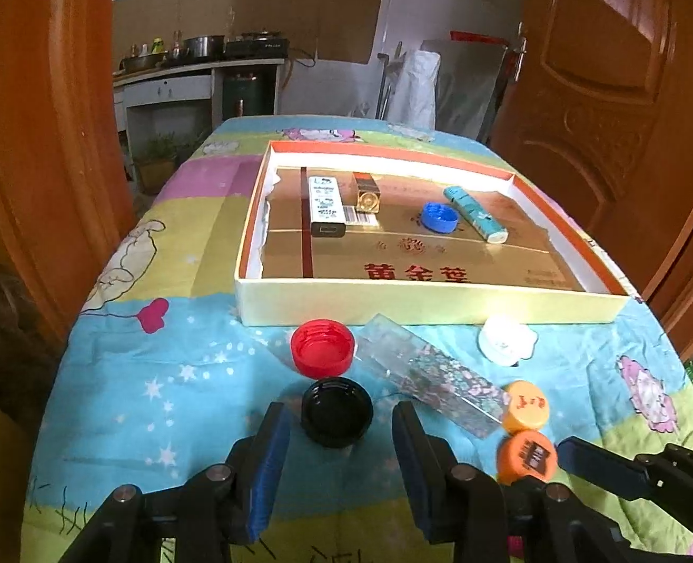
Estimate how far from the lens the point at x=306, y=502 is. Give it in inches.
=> about 4.0 inches
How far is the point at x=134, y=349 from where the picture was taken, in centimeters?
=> about 14.1 centimeters
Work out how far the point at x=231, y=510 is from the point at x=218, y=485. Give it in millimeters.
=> about 8 millimeters
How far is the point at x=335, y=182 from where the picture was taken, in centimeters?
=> about 27.3 centimeters
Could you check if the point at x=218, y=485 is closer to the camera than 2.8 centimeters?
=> nope
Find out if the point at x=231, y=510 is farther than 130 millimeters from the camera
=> nope
